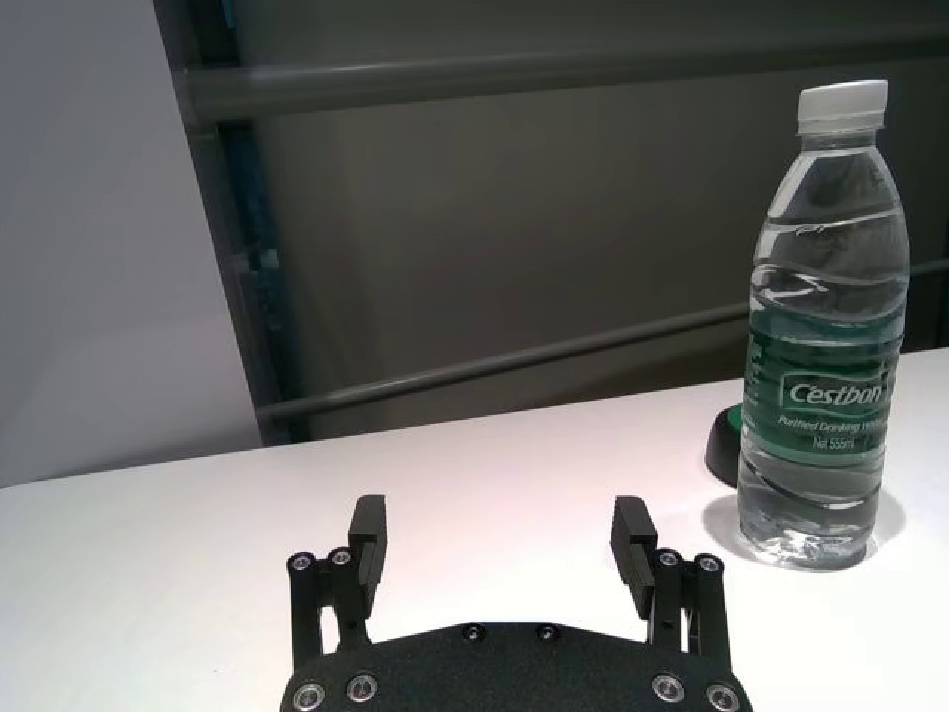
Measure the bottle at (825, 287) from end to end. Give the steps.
True size ≈ 22.9 cm
Edge pixels: (781, 564), (859, 82)
Size in the image = √((859 - 781)² + (564 - 82)²) = 488 px
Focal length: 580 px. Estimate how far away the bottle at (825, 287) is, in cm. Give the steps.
Distance from the camera = focal length × true size / size in the image = 580 × 22.9 / 488 = 27.2 cm
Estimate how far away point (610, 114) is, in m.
0.88
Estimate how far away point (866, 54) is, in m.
0.88
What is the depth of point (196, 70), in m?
0.56
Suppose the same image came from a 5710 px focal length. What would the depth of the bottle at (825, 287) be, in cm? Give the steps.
Distance from the camera = focal length × true size / size in the image = 5710 × 22.9 / 488 = 267.9 cm
